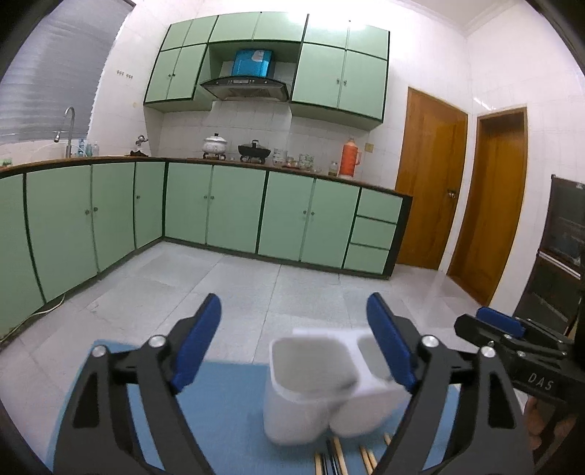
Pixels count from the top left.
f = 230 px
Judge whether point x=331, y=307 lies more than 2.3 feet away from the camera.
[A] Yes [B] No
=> [A] Yes
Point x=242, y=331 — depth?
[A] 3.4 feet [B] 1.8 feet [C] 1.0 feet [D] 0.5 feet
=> [A] 3.4 feet
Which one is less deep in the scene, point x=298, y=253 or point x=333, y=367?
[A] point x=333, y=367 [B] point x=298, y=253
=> [A] point x=333, y=367
